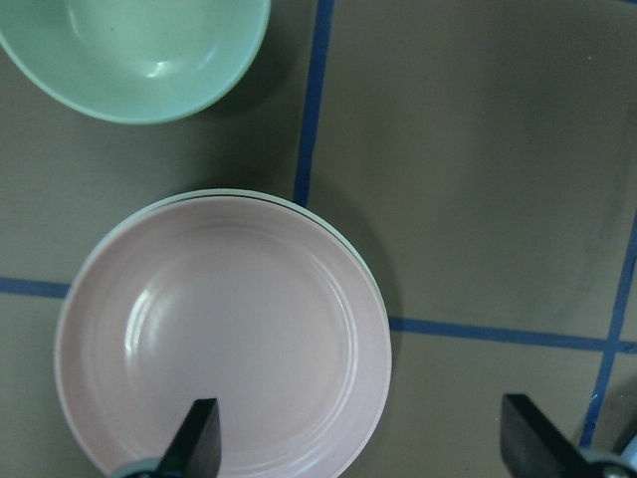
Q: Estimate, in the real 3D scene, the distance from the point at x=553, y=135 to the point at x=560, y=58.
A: ~2.2 inches
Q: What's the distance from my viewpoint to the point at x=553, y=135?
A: It's roughly 14.0 inches from the lens.
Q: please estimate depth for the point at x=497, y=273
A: 14.7 inches.
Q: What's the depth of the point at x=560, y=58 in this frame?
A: About 13.5 inches.
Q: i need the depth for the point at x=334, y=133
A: Around 13.3 inches.
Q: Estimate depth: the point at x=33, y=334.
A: Looks like 13.7 inches.
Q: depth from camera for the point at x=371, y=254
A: 14.0 inches from the camera.
